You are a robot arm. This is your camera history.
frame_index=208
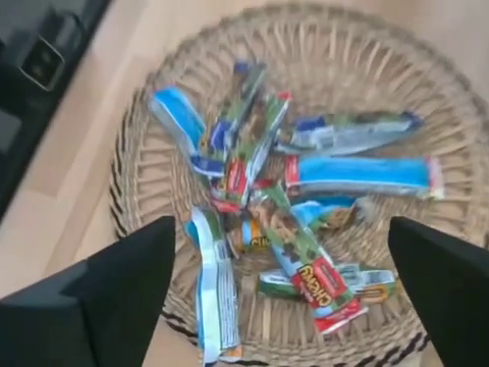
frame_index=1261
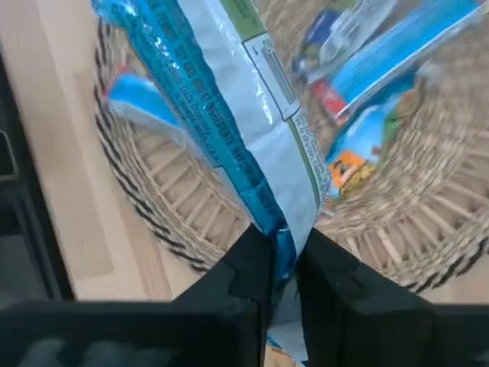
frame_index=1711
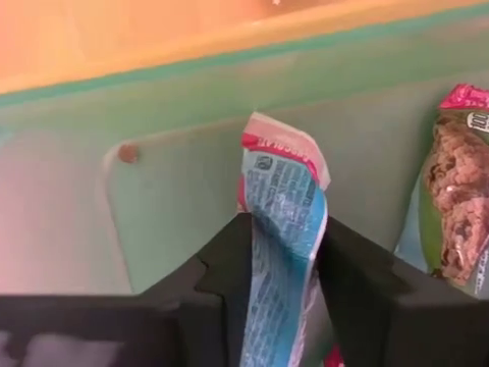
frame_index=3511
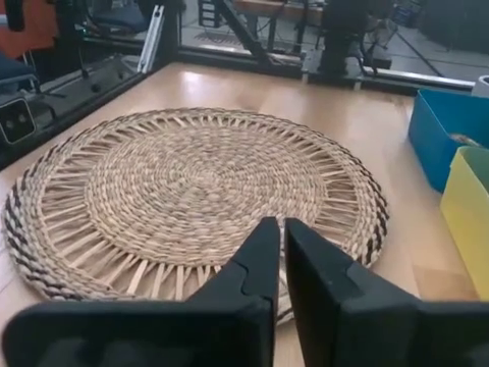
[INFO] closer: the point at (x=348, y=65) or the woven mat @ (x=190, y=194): The woven mat @ (x=190, y=194).
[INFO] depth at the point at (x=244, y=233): 29.4 centimeters.
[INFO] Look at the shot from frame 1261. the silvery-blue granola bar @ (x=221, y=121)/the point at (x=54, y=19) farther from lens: The point at (x=54, y=19).
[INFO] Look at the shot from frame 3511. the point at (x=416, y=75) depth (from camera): 72.5 centimeters.
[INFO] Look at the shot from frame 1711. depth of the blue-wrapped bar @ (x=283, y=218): 9.5 centimeters.
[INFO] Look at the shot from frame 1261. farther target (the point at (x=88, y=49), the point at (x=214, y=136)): The point at (x=88, y=49).
